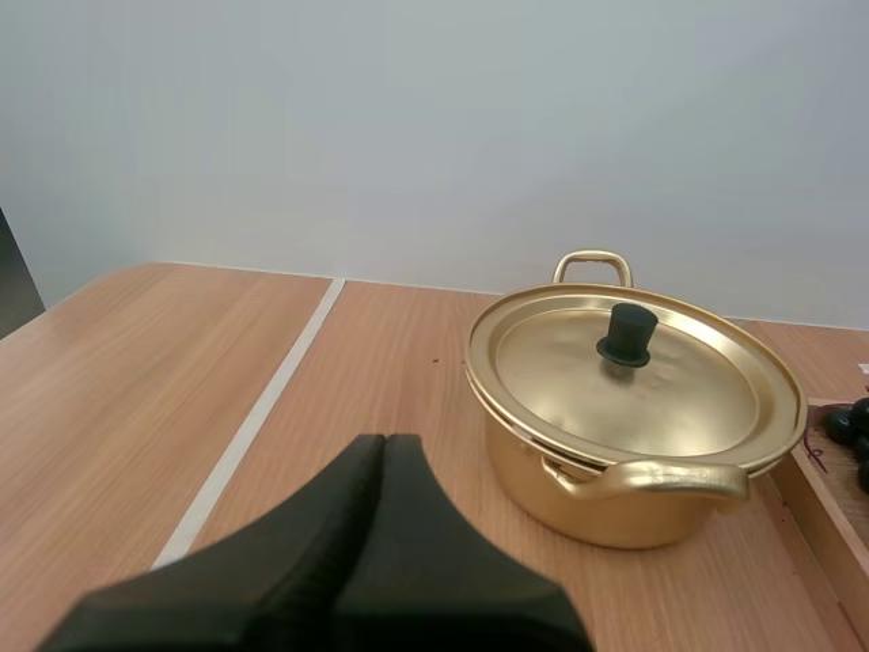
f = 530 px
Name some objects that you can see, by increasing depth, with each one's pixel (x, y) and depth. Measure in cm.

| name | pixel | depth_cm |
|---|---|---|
| gold metal pot | [619, 414] | 24.2 |
| black round object | [632, 326] | 26.1 |
| wooden tray | [816, 481] | 27.8 |
| black round object | [838, 427] | 32.2 |

